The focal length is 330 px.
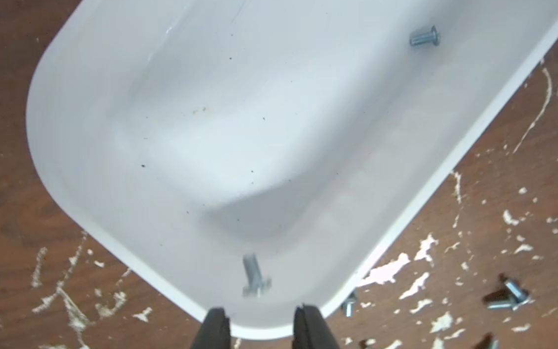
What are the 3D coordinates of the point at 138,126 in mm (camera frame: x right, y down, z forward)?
(-84, -27, 192)

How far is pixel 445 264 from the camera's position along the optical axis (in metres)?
0.234

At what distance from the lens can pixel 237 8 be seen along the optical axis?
185mm

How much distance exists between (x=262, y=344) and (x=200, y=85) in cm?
16.1

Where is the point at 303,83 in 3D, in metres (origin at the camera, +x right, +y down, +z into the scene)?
(0.015, -0.052, 0.199)

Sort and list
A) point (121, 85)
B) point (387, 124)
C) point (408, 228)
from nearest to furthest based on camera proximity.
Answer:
point (121, 85) < point (387, 124) < point (408, 228)

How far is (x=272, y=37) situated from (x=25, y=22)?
14.6 cm

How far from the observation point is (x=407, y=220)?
0.503 feet

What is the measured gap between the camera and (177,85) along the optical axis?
190 mm

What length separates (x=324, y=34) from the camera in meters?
0.195

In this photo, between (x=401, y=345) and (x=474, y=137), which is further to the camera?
(x=401, y=345)

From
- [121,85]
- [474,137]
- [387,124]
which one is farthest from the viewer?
[387,124]

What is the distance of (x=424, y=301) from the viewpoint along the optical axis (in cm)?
23.8

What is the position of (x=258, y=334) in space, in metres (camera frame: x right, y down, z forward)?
(-0.009, 0.066, 0.157)

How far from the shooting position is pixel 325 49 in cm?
19.7

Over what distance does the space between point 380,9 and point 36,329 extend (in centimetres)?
28.3

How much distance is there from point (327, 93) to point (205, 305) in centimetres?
12.8

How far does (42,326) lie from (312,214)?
0.601 ft

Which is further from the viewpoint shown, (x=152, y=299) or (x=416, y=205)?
(x=152, y=299)

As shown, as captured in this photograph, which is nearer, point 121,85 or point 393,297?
point 121,85

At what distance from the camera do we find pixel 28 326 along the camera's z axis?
212 millimetres

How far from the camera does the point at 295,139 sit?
205 millimetres

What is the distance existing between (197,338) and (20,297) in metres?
0.191
